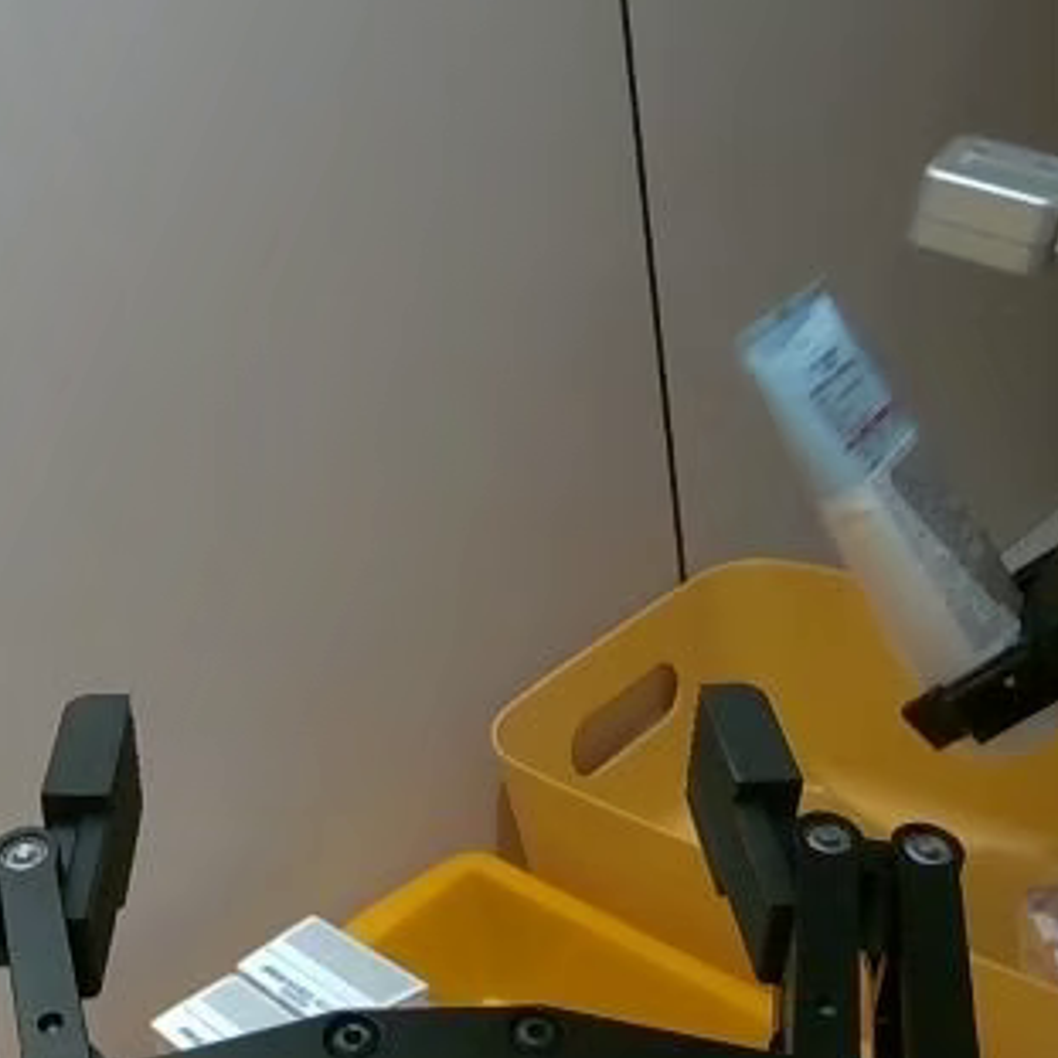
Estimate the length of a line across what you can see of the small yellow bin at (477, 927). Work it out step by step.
Physical size ≈ 13.5 cm
Edges: (363, 914), (707, 962)
Size in the image = √((707 − 363)² + (962 − 914)²) = 347 px
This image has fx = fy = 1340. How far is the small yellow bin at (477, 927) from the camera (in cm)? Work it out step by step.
Distance from the camera = focal length × physical size ÷ size in the image = 1340 × 13.5 ÷ 347 = 52.1 cm
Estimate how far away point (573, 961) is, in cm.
51.8
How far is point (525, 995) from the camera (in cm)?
55.2
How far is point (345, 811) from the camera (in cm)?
52.7
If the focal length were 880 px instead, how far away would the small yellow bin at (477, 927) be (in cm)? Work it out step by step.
Distance from the camera = focal length × physical size ÷ size in the image = 880 × 13.5 ÷ 347 = 34.2 cm
